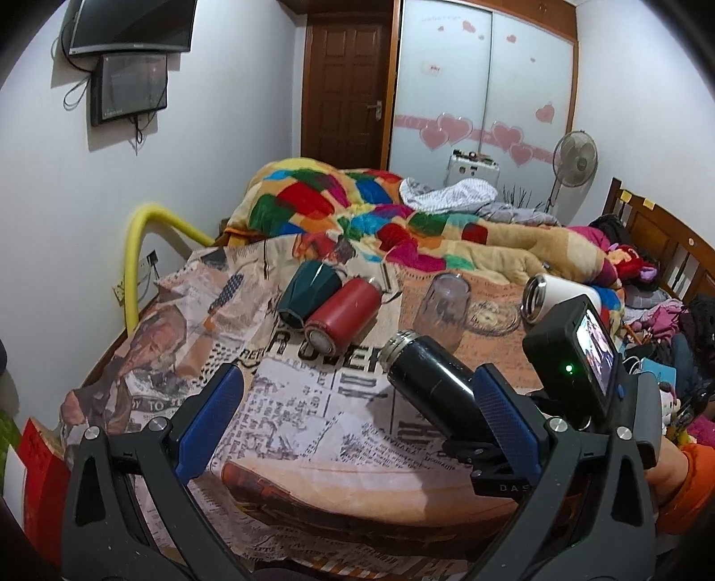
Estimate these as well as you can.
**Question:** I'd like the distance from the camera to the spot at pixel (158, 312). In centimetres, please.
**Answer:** 46.5 cm

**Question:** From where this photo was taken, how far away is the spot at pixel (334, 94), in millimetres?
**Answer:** 2285 mm

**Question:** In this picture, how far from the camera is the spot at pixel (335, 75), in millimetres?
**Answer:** 2156 mm

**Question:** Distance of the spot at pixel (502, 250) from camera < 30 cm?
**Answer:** no

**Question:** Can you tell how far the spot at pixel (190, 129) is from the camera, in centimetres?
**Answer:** 112.2 cm

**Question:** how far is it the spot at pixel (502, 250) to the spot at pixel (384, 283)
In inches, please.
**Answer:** 15.1 in

